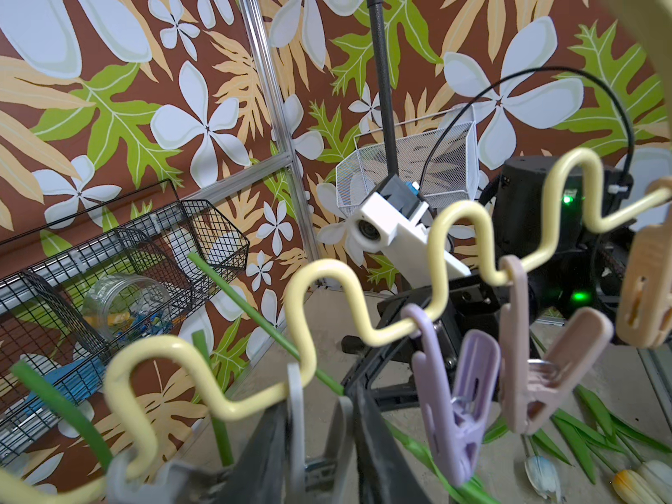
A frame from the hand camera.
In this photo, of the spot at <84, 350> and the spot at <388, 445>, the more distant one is the spot at <84, 350>.
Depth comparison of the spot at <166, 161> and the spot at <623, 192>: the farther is the spot at <166, 161>.
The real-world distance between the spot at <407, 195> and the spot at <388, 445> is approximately 16.1 cm.
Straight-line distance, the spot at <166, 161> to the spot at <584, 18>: 70.1 cm.
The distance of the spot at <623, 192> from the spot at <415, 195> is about 12.4 cm.
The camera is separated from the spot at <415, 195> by 20.8 cm.
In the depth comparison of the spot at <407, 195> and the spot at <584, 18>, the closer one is the spot at <407, 195>.
